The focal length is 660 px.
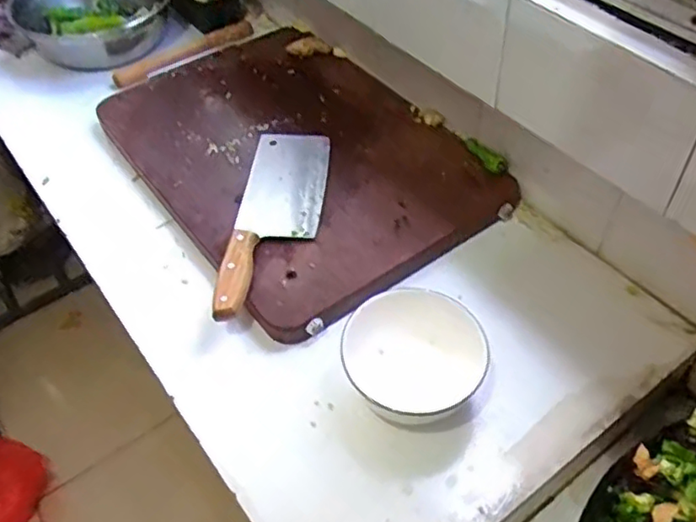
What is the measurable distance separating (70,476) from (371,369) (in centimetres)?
106.6

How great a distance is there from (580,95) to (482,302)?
0.24 meters

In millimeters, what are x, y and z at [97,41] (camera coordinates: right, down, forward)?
(-382, -335, 1000)

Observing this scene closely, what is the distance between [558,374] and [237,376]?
12.73 inches

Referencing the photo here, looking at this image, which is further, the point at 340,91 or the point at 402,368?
the point at 340,91

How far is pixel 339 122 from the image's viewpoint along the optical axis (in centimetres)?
90.5

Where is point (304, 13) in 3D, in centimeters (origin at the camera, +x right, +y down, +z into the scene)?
(-7.1, -40.6, 107.8)

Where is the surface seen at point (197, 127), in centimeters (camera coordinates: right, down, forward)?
(-20.5, -18.2, 89.4)

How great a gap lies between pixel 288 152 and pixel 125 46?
1.214 feet

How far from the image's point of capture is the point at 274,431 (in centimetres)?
62.5

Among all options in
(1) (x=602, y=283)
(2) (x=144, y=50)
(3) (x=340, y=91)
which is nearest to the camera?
(1) (x=602, y=283)

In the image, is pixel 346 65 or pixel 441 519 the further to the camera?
pixel 346 65

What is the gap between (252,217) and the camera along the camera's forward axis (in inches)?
29.29

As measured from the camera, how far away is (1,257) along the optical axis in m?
1.60

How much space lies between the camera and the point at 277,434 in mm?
623

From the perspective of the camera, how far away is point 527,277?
2.449ft

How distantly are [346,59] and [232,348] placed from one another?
52.3cm

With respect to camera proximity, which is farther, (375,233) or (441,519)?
(375,233)

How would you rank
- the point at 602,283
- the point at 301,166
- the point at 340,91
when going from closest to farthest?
1. the point at 602,283
2. the point at 301,166
3. the point at 340,91

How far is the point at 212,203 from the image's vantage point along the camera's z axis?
0.81 metres

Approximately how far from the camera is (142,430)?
4.913ft

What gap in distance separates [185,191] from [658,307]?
22.85 inches

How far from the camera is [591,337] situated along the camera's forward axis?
0.70 meters
